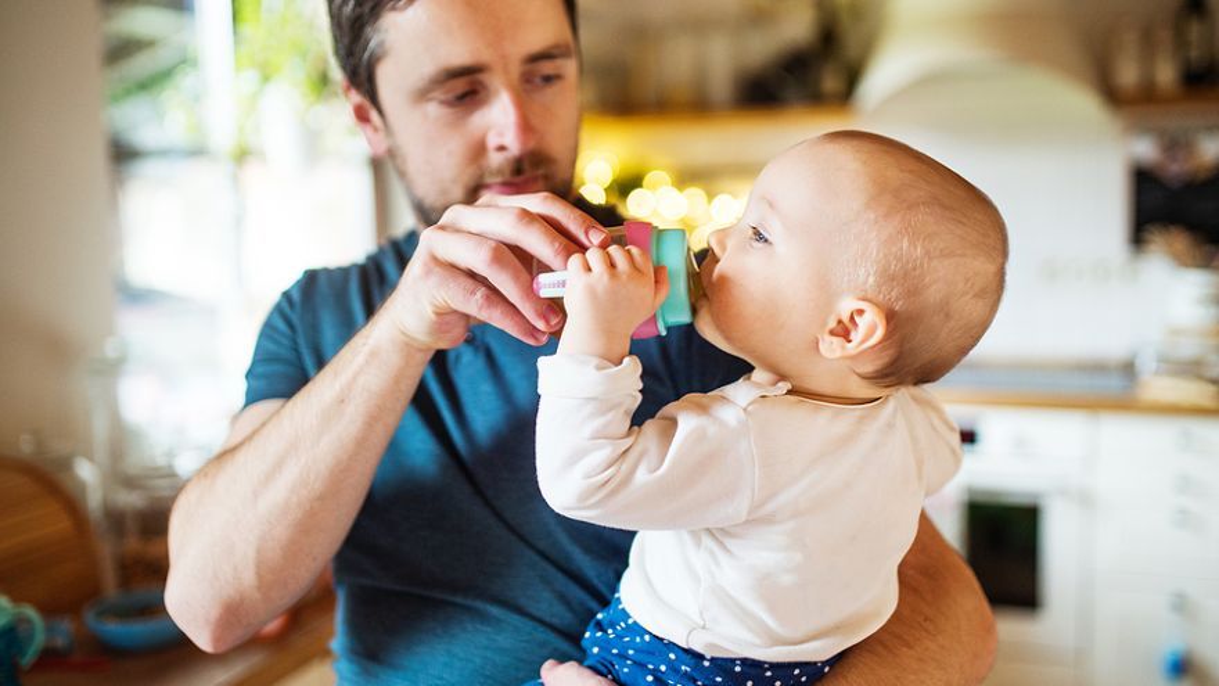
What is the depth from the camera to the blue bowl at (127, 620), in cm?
155.7
